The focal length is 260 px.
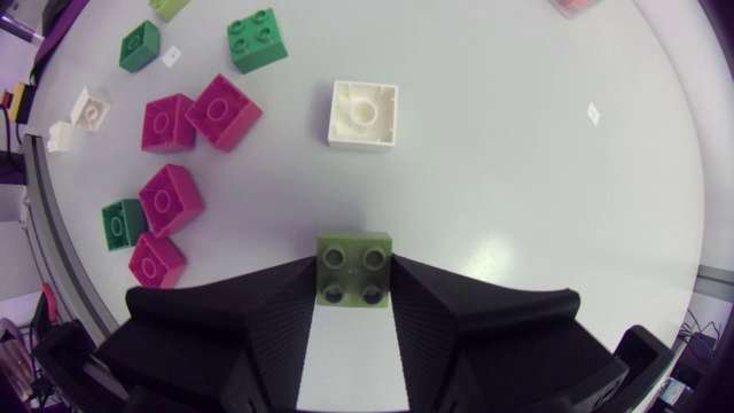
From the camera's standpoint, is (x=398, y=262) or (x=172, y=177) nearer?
(x=398, y=262)

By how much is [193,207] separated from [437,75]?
0.164 m

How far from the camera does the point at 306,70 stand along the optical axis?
144 mm

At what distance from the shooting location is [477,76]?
0.145 m

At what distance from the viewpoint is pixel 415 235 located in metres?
0.142

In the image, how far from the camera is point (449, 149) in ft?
0.470

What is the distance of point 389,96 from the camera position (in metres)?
0.122

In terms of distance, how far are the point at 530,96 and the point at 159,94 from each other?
0.880 feet

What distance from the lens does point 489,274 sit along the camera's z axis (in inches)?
5.59

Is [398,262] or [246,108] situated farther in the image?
[246,108]

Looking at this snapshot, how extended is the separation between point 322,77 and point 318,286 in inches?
4.53

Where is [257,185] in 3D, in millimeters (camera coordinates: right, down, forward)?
(-57, -5, 142)

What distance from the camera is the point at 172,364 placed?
0.029 meters

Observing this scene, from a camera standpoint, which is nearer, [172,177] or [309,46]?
[172,177]

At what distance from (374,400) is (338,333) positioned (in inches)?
2.57

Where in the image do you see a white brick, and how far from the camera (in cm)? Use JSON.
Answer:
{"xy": [361, 113], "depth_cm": 12.3}

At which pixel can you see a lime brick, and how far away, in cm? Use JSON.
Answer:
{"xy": [354, 270], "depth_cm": 10.1}

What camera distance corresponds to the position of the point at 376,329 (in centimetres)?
14.1

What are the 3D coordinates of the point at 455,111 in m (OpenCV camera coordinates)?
(0.060, -0.049, 0.144)
